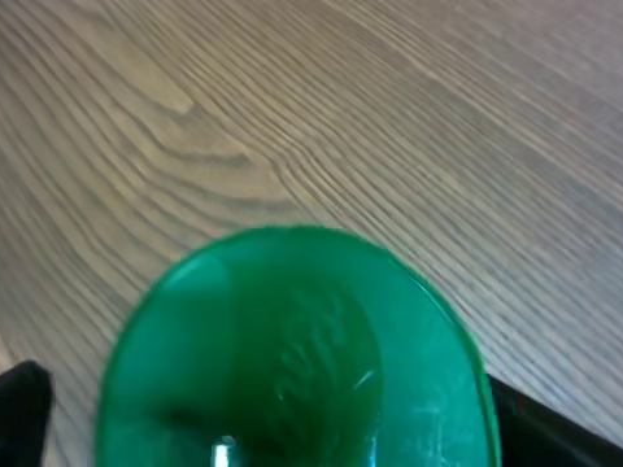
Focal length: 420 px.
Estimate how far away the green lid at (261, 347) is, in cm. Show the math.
Physical size ≈ 5.9 cm
Edges: (117, 347), (474, 347)
Size in the image = 474 - 117 = 357 px
Depth = focal length · physical size / size in the image = 420 · 5.9 / 357 = 6.9 cm
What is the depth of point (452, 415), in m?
0.064
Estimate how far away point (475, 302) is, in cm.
15.3
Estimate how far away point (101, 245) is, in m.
0.173
